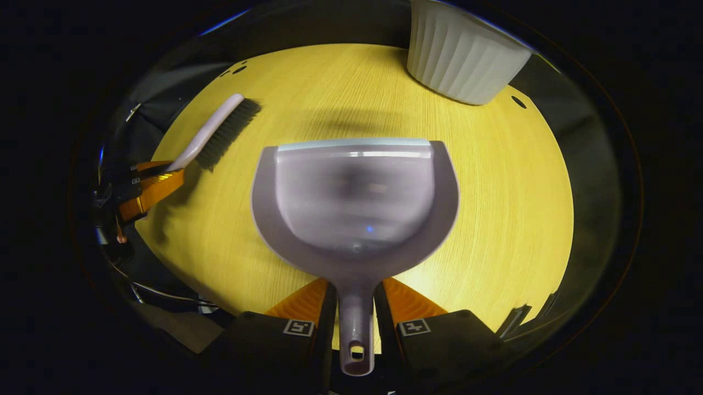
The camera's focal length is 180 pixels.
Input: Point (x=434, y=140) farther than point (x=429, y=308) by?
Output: 120 millimetres.
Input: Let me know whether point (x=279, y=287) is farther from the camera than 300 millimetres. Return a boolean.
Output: False
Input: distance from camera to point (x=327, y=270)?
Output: 134 millimetres.
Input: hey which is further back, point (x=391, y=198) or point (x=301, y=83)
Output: Point (x=301, y=83).
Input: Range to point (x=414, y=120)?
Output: 207 millimetres.
